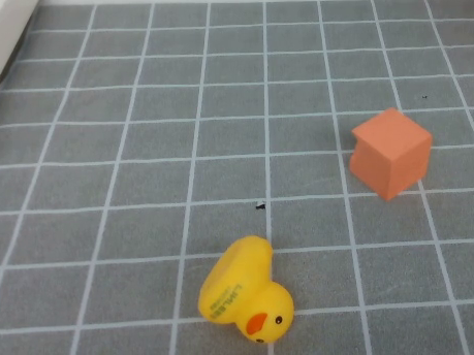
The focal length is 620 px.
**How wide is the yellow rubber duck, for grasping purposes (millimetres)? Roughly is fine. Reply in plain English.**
Side to side, the width of the yellow rubber duck is about 46 millimetres.

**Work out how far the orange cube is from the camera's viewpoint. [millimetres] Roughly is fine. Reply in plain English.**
The z-distance from the camera to the orange cube is 380 millimetres.

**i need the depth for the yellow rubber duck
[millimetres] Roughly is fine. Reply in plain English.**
The camera sees the yellow rubber duck at a depth of 306 millimetres.

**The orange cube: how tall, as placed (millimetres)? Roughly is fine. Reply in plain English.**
In this pose, the height of the orange cube is 37 millimetres.

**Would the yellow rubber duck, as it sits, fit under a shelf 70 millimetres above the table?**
yes

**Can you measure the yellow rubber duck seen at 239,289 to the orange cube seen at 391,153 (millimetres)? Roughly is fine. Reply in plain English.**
Measured in 3D, the distance from the yellow rubber duck seen at 239,289 to the orange cube seen at 391,153 is 127 millimetres.

